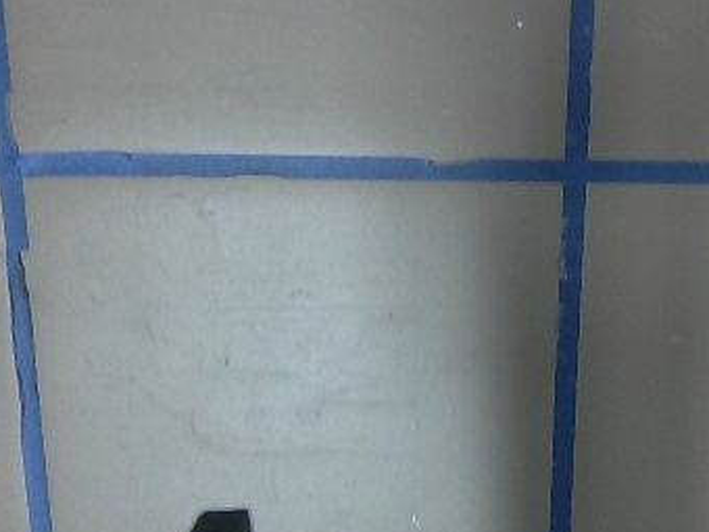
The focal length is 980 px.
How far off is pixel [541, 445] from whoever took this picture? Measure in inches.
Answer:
17.2 in
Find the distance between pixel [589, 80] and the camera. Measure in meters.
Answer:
0.399 m
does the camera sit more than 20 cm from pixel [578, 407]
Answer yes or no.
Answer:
Yes
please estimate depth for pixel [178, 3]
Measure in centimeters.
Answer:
41.3 cm
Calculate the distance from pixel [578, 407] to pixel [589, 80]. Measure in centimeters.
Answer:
14.5 cm
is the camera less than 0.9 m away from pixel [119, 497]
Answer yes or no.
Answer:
Yes
